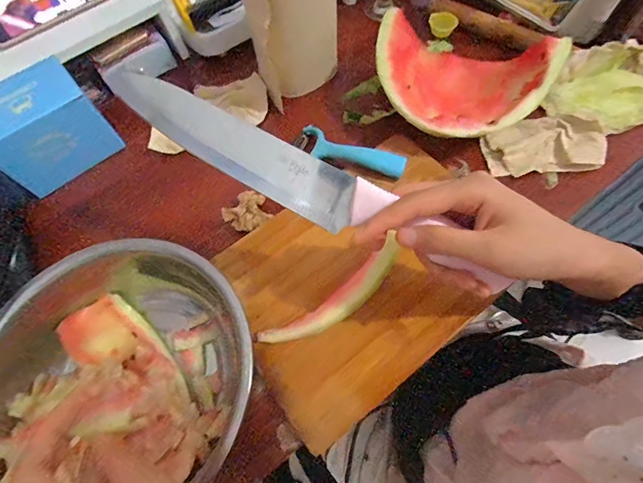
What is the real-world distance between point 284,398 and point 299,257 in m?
0.129

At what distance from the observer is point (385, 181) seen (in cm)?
39.5

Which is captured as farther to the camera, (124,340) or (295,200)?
(124,340)

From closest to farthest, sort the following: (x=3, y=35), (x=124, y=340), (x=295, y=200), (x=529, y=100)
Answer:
(x=295, y=200) < (x=124, y=340) < (x=529, y=100) < (x=3, y=35)

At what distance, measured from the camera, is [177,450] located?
27.0 centimetres

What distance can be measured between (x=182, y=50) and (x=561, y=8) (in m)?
0.520

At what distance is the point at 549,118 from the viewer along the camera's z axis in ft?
1.351

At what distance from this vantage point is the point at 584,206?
2.594 ft

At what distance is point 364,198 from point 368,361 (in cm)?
16.0

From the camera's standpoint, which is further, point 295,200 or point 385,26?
point 385,26

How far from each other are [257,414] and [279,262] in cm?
13.9

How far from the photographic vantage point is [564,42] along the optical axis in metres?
0.374

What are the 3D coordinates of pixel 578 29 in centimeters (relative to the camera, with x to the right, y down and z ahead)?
(31.7, -26.2, 44.4)

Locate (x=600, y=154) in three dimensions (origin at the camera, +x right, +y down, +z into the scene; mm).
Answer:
(305, -95, 392)

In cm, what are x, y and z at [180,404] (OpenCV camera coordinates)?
(-11.4, 13.2, 29.1)

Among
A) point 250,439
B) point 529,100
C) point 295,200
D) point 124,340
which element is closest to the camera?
point 295,200

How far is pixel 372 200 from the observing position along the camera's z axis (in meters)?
0.240

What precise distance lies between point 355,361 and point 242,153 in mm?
205

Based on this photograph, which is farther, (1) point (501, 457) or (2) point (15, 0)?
(2) point (15, 0)

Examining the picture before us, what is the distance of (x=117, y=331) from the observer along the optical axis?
1.113 ft

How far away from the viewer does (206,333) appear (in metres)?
0.348

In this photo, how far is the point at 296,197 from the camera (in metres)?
0.245

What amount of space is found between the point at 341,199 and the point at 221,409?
0.210 metres
